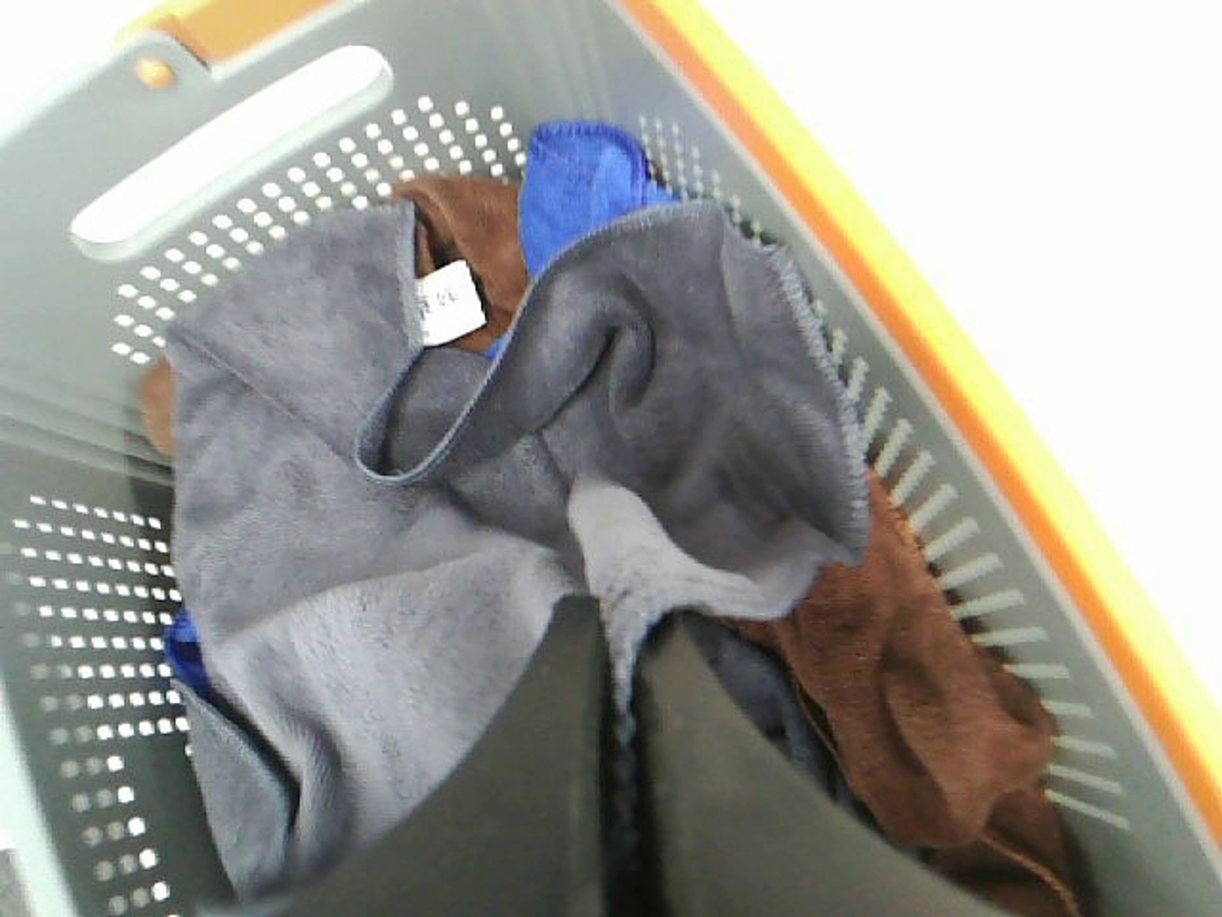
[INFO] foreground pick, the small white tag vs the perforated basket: perforated basket
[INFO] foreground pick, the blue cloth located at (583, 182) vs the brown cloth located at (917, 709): brown cloth
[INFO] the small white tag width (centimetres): 2.5
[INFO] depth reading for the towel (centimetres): 35.0
